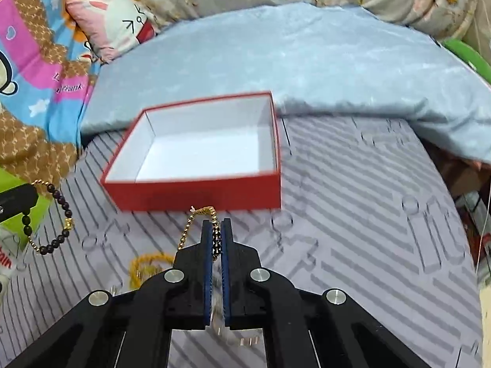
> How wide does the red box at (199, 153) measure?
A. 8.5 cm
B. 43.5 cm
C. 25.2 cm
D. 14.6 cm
C
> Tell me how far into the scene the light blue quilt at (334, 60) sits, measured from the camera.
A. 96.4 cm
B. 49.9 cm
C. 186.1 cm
B
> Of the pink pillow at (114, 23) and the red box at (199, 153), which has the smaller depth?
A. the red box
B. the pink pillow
A
